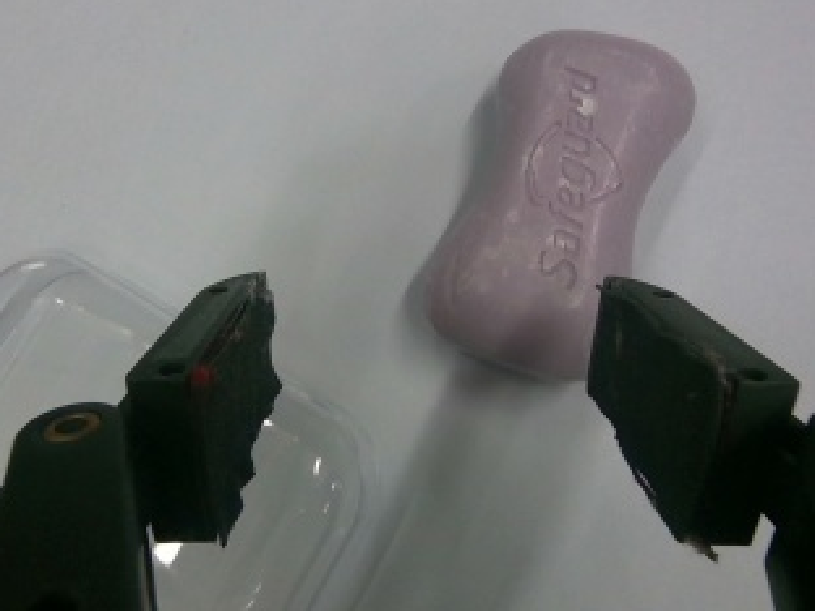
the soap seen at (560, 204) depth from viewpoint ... 5.2 in
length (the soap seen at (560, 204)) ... 3.5 in
